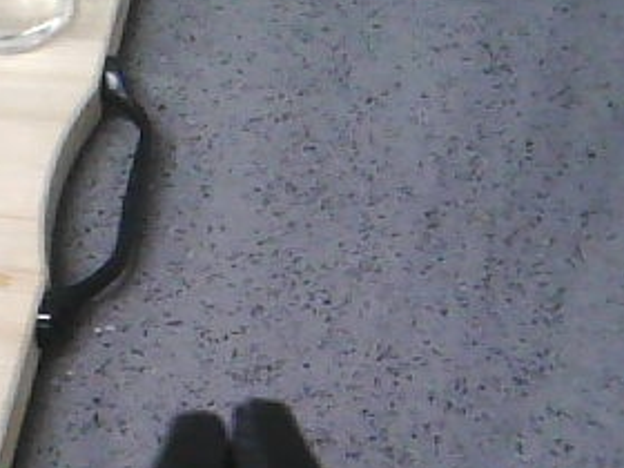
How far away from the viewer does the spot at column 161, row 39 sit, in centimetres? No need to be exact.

40 cm

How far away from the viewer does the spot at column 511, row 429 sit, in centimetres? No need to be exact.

31 cm

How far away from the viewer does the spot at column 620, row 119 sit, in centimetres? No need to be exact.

39 cm

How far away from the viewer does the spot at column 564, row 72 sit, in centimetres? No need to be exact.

40 cm

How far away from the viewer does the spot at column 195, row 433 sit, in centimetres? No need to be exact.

11 cm

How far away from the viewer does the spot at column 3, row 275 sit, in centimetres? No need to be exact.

31 cm

